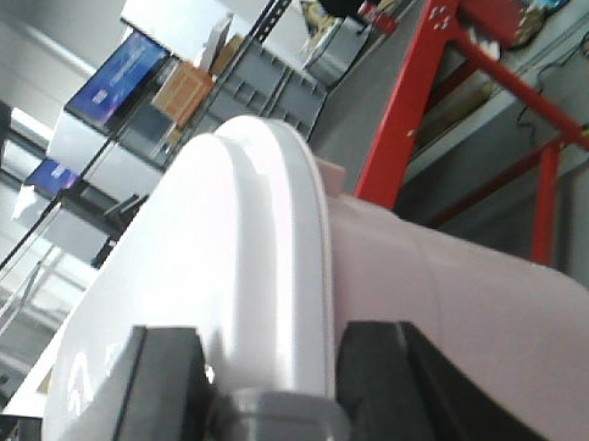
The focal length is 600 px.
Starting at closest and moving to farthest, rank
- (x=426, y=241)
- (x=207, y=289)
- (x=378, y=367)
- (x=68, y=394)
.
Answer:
1. (x=378, y=367)
2. (x=207, y=289)
3. (x=426, y=241)
4. (x=68, y=394)

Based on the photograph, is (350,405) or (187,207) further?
(187,207)

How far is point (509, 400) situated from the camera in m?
0.16

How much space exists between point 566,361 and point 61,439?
145 millimetres

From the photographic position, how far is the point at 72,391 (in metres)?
0.22

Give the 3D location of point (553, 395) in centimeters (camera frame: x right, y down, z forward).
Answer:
(7.0, 4.8, 17.0)

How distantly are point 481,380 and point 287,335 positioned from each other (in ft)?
0.23

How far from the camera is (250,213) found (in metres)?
0.14

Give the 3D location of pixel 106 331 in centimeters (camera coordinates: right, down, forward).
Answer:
(-6.6, 3.9, 20.9)

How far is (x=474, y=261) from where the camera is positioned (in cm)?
18.6

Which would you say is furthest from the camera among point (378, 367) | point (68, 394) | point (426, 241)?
point (68, 394)

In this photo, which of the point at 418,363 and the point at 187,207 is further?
the point at 187,207

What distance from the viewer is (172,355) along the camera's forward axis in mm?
97

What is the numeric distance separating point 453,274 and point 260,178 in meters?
0.06

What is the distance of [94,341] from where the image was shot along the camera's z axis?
217mm

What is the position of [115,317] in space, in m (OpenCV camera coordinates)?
(-0.062, 0.034, 0.206)

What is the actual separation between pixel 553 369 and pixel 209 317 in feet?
0.34

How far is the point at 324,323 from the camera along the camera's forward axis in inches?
4.63

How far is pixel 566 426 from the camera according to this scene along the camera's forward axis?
0.17m

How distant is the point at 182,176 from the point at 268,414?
0.358 ft

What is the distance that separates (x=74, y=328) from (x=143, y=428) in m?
0.18

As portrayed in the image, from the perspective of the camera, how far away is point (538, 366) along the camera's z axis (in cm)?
17.1

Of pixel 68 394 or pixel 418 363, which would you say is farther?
pixel 68 394
